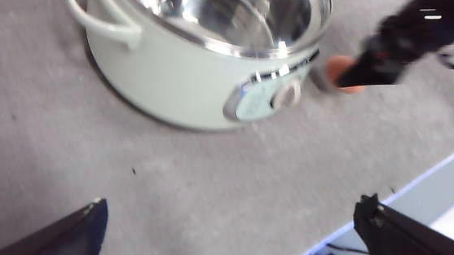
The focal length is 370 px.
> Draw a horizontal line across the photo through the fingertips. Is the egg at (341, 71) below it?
Nope
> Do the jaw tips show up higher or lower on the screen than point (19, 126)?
Lower
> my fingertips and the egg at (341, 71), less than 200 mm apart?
Nope
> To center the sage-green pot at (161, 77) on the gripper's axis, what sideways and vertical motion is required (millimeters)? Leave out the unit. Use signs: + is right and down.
-64, -4
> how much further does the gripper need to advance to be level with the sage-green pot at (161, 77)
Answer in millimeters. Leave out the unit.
213
